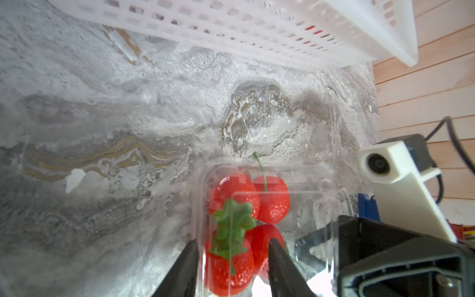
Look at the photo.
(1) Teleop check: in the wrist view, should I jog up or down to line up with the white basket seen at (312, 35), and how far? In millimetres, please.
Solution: up by 104 millimetres
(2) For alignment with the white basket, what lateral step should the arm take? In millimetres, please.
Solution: right by 57 millimetres
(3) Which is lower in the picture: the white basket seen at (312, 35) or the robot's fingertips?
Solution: the robot's fingertips
